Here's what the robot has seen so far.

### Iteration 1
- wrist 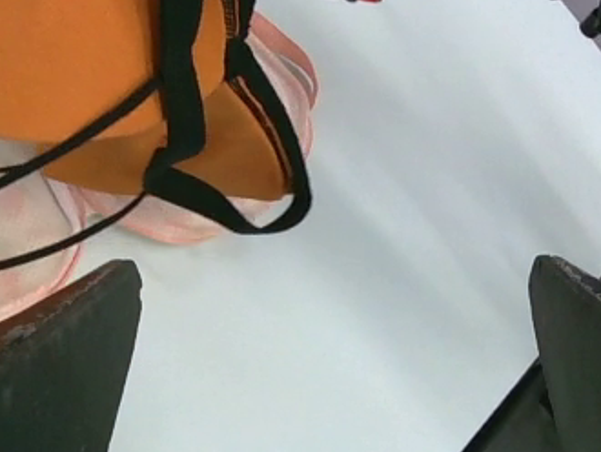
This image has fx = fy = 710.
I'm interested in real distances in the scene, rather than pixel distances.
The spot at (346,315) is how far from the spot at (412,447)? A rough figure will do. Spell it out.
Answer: ninety-nine millimetres
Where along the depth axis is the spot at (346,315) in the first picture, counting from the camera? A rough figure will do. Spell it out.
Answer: four hundred ninety-eight millimetres

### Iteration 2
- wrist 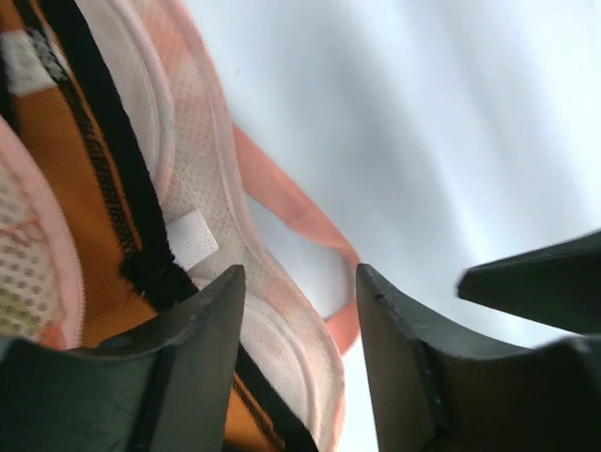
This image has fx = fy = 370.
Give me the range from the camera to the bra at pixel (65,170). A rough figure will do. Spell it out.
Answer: one hundred thirty-three millimetres
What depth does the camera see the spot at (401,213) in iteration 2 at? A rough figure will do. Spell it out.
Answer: two hundred nineteen millimetres

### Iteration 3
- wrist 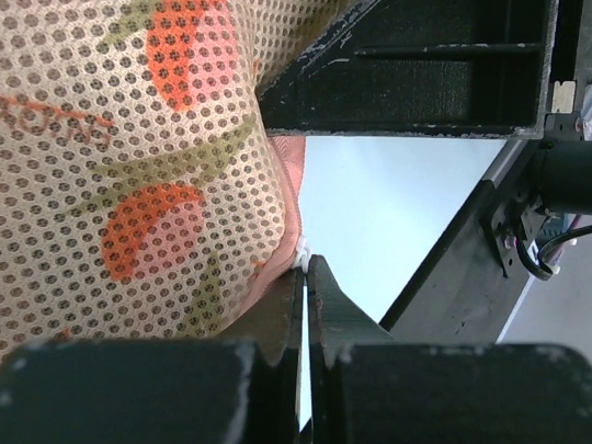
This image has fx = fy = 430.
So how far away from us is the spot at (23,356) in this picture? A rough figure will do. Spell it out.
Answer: thirty-four millimetres
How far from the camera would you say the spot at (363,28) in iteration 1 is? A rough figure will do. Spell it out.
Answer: five hundred ninety-seven millimetres
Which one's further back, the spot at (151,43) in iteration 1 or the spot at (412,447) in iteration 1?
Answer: the spot at (412,447) in iteration 1
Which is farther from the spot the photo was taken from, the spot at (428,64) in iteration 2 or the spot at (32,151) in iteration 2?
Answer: the spot at (428,64) in iteration 2
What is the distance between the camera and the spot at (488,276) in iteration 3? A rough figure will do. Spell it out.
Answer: three hundred thirty-four millimetres
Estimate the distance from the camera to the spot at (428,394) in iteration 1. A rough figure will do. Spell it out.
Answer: five hundred five millimetres
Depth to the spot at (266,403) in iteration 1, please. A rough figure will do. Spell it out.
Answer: four hundred fifty-three millimetres
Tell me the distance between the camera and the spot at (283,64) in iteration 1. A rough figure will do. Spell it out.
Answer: five hundred thirty-one millimetres
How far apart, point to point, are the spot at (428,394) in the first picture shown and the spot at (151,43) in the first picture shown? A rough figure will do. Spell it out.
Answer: three hundred thirty-six millimetres
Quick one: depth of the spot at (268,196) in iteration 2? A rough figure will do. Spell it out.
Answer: one hundred seventy-seven millimetres
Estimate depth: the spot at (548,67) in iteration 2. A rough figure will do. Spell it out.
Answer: two hundred fifty millimetres
